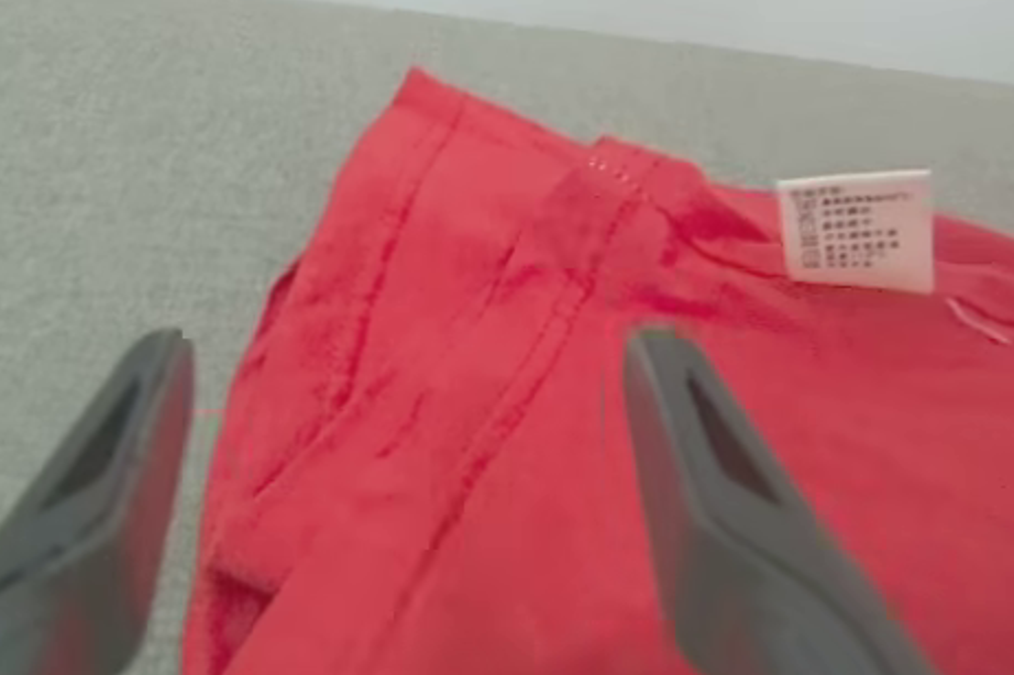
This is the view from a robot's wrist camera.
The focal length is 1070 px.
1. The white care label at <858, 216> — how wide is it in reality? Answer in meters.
about 0.026 m
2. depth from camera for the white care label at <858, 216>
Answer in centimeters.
about 20.4 cm
